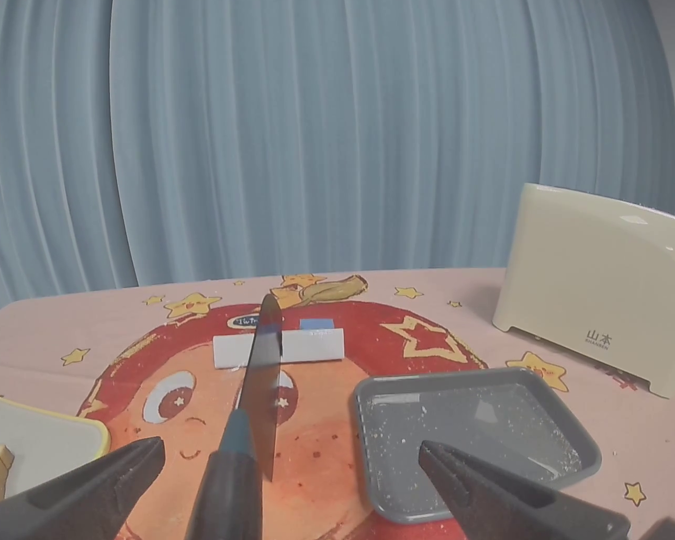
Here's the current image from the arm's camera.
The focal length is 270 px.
Query: Distance of the spot at pixel (409, 483) from the lens, in meters? Just the number.
Result: 0.117
Query: Which sits further from the lens, the spot at pixel (396, 416) or the spot at pixel (424, 324)?
Result: spot at pixel (424, 324)
Query: When you look at this picture and think about how far things are from the camera, which would you say is nearer, the spot at pixel (152, 94) or the grey tray at (473, 436)?
Result: grey tray at (473, 436)
Query: Let me know the depth of the spot at pixel (492, 197). Report lengths in meters. Just the number.
Result: 1.022
Query: Does the gap between the lens and the spot at pixel (179, 499) exceed 0.05 meters? Reply YES or NO.
Result: YES.
